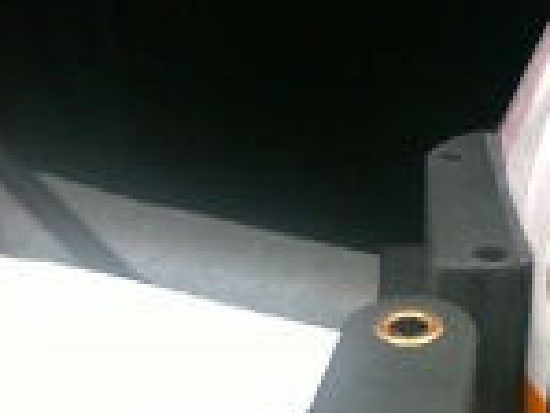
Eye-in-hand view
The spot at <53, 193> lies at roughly 156 centimeters from the camera.
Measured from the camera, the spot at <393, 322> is 8 centimeters away.
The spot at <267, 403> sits 37 centimeters from the camera.
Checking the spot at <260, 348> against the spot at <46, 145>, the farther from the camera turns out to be the spot at <46, 145>.
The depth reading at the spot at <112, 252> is 159 centimeters.
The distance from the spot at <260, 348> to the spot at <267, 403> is 4 centimeters.
